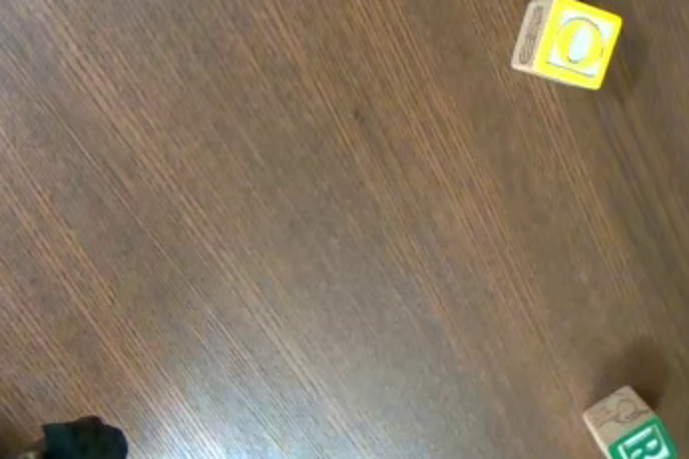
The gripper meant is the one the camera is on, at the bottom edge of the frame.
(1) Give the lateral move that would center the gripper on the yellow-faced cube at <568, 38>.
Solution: Right by 2.0 inches
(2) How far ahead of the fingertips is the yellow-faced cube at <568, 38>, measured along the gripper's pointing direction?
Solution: 7.6 inches
